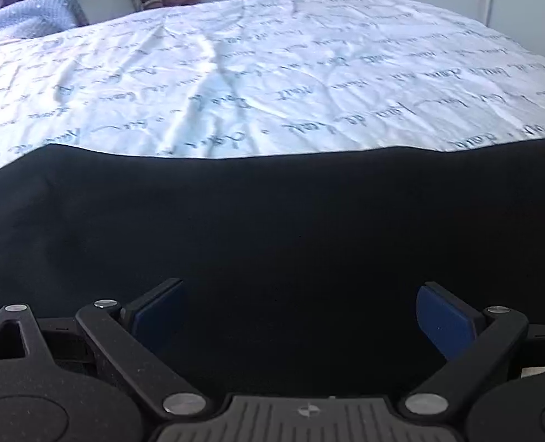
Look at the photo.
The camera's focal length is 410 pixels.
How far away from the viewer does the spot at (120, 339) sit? 8.5 cm.
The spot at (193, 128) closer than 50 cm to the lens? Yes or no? Yes.
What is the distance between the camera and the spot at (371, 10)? 66.5 cm.
